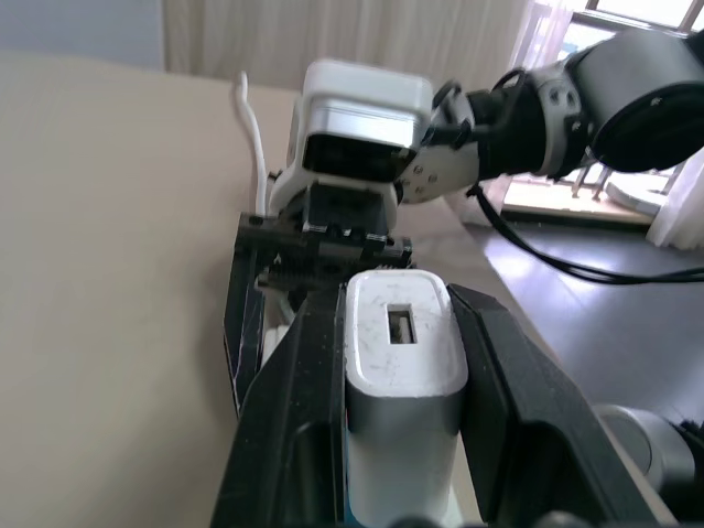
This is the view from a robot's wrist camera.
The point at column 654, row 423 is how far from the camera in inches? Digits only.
14.0
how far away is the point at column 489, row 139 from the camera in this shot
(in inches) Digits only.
10.4
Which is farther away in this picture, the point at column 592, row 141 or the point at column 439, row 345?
point at column 592, row 141
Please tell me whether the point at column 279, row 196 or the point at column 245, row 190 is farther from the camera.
point at column 245, row 190
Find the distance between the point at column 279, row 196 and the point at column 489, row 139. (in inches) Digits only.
5.4
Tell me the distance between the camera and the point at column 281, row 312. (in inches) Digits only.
8.9
